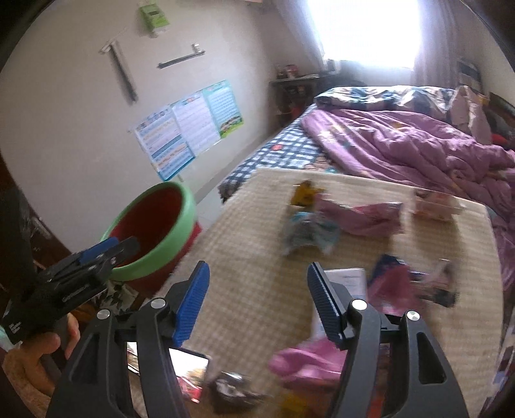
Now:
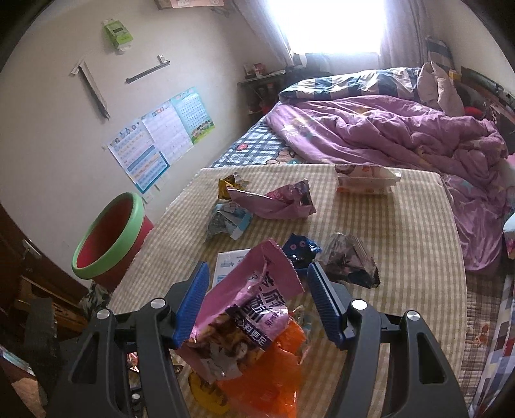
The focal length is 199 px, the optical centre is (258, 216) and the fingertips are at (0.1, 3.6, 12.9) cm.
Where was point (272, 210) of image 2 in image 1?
[359, 226]
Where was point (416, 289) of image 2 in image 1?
[473, 309]
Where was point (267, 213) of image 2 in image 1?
[354, 228]
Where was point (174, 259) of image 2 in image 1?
[242, 269]
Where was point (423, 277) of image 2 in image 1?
[478, 298]
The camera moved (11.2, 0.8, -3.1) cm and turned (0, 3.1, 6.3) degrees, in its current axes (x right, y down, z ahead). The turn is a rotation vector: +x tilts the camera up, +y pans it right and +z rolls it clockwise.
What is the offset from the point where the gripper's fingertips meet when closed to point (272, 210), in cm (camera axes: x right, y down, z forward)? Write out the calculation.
Match in image 1: (359, 226)
Lens distortion: too large to triangulate
Estimated depth ≈ 29.3 cm
Right of the camera = (x - centre x) × depth / focal length = (272 - 258) × 29.3 / 199 = 2.1 cm
Down from the camera = (y - centre y) × depth / focal length = (210 - 216) × 29.3 / 199 = -0.9 cm
Offset = (right, down, depth) - fingertips = (2.1, -0.9, 29.3) - (0.1, 3.6, 12.9) = (2.0, -4.5, 16.4) cm
Between the fingers? no
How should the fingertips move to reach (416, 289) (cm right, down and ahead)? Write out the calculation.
Match in image 1: (473, 309)
Lens distortion: too large to triangulate
Estimated depth ≈ 16.2 cm
Right of the camera ≈ 18.1 cm
Down from the camera ≈ 8.4 cm
Offset = (right, down, depth) - fingertips = (18.1, 8.4, 16.2) - (0.1, 3.6, 12.9) = (18.0, 4.8, 3.3) cm
Between the fingers? no
